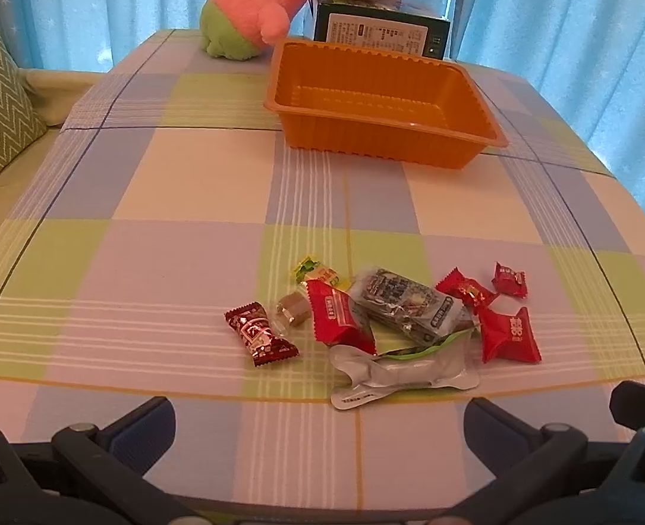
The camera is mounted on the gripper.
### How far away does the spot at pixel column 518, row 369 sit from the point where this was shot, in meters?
0.320m

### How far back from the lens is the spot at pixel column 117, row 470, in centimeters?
7.1cm

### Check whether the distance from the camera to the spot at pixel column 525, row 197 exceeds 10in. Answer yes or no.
Yes

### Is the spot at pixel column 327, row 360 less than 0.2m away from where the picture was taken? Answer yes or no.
No

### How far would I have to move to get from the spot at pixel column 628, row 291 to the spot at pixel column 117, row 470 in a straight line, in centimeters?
50.4cm

